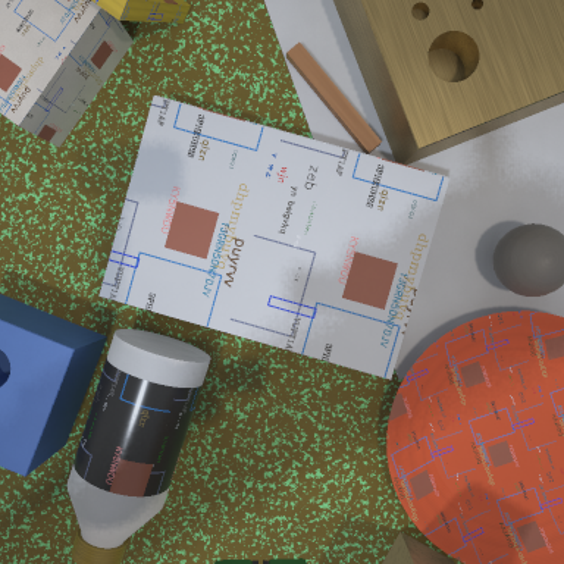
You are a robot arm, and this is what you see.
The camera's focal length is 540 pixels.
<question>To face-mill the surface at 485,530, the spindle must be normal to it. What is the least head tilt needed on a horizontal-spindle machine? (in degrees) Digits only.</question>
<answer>69</answer>
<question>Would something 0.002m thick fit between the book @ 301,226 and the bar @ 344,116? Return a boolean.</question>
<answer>true</answer>
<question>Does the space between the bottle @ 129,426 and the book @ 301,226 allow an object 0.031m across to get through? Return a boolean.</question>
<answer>false</answer>
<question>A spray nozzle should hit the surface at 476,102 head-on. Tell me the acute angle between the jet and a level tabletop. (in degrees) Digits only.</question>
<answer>90</answer>
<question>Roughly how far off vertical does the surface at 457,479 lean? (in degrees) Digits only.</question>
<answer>90</answer>
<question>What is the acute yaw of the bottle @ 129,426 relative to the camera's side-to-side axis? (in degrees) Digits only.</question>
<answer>72</answer>
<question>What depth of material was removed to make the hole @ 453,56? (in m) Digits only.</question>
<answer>0.023</answer>
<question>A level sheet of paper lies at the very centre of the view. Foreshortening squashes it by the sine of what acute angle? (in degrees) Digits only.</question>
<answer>88</answer>
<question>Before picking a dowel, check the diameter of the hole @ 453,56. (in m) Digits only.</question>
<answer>0.027</answer>
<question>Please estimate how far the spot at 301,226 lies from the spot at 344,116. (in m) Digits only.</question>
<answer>0.075</answer>
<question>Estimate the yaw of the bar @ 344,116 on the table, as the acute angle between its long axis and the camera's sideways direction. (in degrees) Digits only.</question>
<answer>50</answer>
